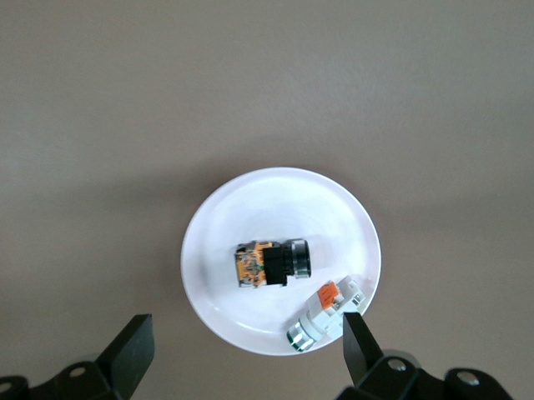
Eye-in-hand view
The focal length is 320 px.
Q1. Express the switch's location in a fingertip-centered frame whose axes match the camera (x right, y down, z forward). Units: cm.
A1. (1.3, -0.5, 12.5)

